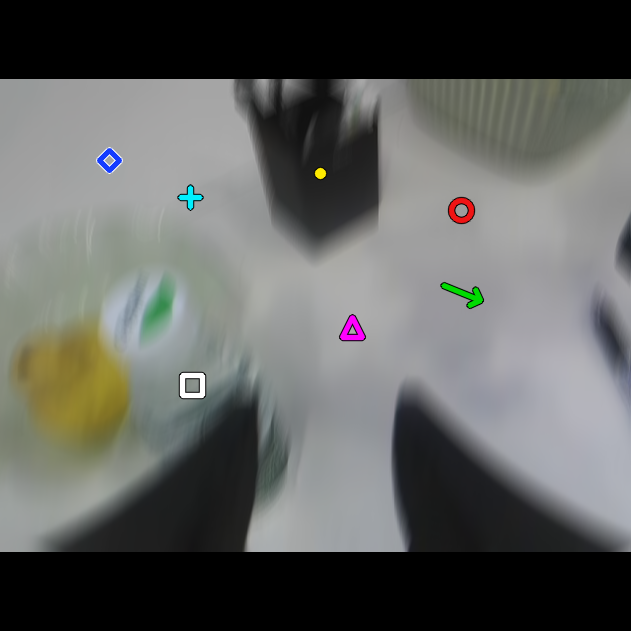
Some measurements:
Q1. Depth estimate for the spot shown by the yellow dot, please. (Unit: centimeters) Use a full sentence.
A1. The picture puts the spot shown by the yellow dot at a depth of 36.7 cm.

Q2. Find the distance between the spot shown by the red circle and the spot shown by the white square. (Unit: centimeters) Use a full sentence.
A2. The spot shown by the red circle and the spot shown by the white square are 32.5 cm apart.

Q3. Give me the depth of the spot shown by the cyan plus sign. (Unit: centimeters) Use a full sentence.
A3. The spot shown by the cyan plus sign is at a depth of 49.5 cm.

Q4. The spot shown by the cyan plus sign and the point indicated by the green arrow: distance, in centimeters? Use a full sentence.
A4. In the real scene, the spot shown by the cyan plus sign and the point indicated by the green arrow are separated by 30.0 cm, point to point.

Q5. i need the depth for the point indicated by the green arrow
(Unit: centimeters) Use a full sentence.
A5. The picture puts the point indicated by the green arrow at a depth of 37.5 cm.

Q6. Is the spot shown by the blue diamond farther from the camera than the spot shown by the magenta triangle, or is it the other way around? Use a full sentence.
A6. Between the spot shown by the blue diamond and the spot shown by the magenta triangle, the more distant from the lens is the spot shown by the blue diamond.

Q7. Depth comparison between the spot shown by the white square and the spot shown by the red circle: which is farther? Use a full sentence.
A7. Depth comparison of the spot shown by the white square and the spot shown by the red circle: the farther is the spot shown by the red circle.

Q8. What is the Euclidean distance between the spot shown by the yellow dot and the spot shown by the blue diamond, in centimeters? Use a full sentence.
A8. The real-world distance between the spot shown by the yellow dot and the spot shown by the blue diamond is approximately 30.6 cm.

